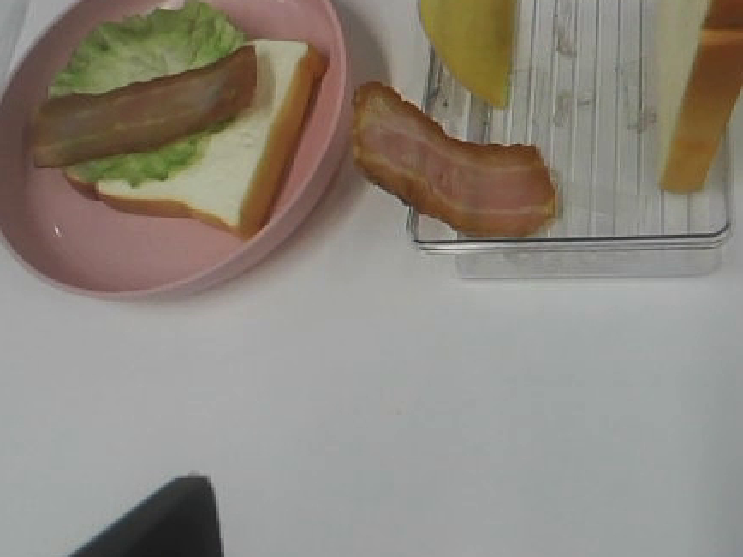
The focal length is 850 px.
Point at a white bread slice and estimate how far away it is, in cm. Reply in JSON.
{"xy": [228, 187], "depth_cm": 42.1}
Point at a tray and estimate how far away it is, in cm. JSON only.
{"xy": [582, 105], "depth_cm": 42.3}
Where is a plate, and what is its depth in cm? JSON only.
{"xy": [91, 247], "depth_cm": 45.2}
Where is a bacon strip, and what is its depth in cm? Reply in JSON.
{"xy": [483, 187], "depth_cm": 39.8}
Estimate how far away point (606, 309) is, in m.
0.38
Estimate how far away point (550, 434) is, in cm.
36.8
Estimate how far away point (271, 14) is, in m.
0.47
